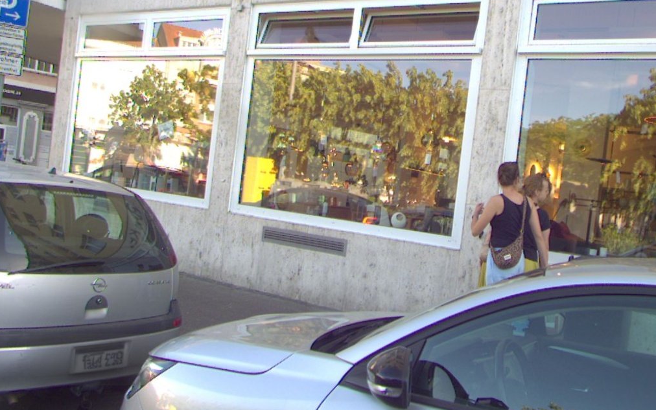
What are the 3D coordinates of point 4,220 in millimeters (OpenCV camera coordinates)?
(-1710, 78, 3553)

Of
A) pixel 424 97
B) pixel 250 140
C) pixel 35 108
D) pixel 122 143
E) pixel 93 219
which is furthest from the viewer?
pixel 35 108

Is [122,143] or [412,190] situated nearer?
[122,143]

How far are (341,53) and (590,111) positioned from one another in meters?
5.69

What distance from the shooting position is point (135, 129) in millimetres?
11480

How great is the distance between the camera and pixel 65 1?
10.6 metres

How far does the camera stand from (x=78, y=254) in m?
3.75

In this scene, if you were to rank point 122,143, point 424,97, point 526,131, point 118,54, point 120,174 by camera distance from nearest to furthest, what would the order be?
point 526,131, point 118,54, point 122,143, point 120,174, point 424,97

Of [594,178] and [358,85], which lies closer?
[594,178]

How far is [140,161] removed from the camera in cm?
949

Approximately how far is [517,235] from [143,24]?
672cm

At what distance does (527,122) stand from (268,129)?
3632 mm

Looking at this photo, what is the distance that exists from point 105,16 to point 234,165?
11.6 ft

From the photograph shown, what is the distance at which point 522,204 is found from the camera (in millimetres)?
4874

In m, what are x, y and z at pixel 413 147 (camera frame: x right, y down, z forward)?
(1.64, -1.06, 12.08)

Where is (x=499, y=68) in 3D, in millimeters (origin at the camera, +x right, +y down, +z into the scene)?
(1734, -1321, 6331)

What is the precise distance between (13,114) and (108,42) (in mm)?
18203

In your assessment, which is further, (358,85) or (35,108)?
(35,108)

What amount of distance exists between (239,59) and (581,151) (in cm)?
628

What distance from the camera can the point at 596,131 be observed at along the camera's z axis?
10.9 metres

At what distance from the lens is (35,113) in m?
26.7

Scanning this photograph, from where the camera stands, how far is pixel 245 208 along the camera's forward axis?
8.29 metres

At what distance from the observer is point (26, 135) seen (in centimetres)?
2656
